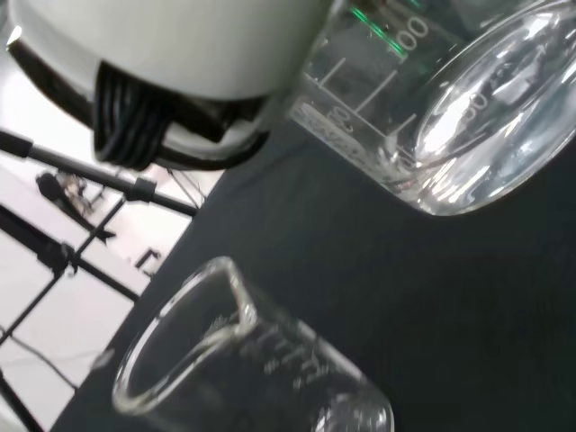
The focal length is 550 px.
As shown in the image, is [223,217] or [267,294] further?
[223,217]

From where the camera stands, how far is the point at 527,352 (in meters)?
0.211

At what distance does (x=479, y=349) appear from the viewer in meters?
0.229

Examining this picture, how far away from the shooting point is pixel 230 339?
0.596ft

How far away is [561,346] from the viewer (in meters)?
0.203

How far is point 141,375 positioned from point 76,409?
1.222 ft

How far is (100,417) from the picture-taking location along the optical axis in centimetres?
48.2

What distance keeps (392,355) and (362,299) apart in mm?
57

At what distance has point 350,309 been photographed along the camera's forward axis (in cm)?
31.8

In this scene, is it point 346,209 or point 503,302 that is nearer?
point 503,302

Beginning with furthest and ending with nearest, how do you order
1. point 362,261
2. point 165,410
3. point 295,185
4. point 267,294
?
1. point 295,185
2. point 267,294
3. point 362,261
4. point 165,410

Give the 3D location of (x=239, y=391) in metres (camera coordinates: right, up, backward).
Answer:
(-0.018, -0.063, -0.197)

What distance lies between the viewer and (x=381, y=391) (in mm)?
242

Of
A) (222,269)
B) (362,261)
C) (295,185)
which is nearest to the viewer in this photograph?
(222,269)

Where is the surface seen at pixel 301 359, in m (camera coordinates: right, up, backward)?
(0.004, -0.056, -0.214)

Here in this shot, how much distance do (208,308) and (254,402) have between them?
53 millimetres

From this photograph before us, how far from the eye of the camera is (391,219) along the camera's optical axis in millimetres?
359

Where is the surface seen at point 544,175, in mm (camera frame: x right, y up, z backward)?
(127, 21, -278)

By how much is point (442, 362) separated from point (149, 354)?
0.125 m

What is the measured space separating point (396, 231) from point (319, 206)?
0.129 metres

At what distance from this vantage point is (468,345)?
23.5 centimetres

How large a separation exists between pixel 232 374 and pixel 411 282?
0.445 feet

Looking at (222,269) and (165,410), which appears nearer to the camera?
(165,410)
